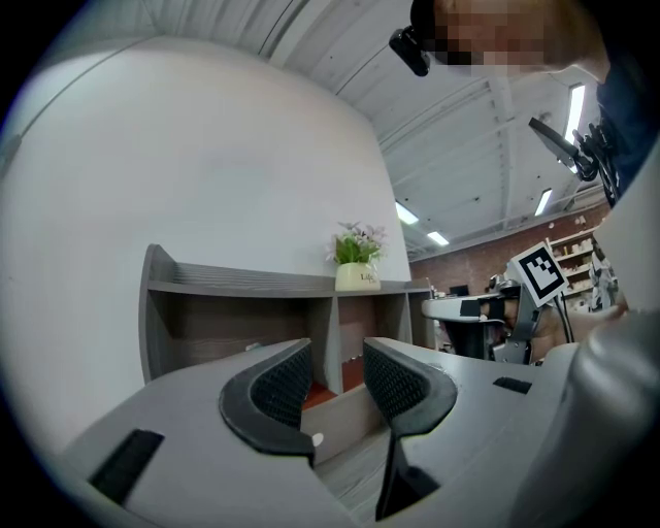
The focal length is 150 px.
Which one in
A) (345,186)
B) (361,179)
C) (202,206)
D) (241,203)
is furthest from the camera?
(361,179)

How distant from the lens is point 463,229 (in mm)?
3412

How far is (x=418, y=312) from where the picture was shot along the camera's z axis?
663 millimetres

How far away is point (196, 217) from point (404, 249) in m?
0.92

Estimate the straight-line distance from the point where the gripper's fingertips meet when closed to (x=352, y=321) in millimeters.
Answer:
409

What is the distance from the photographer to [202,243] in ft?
0.92

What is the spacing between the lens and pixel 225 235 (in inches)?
12.38

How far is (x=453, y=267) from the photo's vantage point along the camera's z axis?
4047 millimetres

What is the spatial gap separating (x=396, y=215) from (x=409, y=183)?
66.55 inches

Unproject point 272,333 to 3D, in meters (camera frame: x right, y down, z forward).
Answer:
(-0.140, 0.165, 0.332)

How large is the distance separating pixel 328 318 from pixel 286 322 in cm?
12.3

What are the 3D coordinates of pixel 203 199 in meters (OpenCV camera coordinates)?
(-0.307, -0.151, 0.293)

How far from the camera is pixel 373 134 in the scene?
1.12 meters

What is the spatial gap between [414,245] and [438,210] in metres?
1.68

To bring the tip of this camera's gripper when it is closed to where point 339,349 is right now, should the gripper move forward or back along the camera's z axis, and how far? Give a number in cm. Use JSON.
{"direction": "forward", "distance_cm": 17.4}

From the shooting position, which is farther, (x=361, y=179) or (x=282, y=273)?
(x=361, y=179)

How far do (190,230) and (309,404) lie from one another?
429mm

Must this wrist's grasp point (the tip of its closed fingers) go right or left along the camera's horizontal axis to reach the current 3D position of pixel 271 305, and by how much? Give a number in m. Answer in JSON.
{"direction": "left", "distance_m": 0.153}

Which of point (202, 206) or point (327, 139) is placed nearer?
point (202, 206)

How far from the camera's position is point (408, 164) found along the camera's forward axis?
173.9cm

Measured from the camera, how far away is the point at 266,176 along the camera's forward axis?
1.350 ft

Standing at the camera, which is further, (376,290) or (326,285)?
(326,285)

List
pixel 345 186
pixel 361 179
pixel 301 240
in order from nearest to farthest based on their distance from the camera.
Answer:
1. pixel 301 240
2. pixel 345 186
3. pixel 361 179

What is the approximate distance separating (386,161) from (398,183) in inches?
17.61

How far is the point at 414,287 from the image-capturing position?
695 mm

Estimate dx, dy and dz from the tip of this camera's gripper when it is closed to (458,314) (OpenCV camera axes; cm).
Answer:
(14.4, 0.9, 4.4)

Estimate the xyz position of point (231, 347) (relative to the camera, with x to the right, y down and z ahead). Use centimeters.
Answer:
(-21.3, 17.7, 27.0)
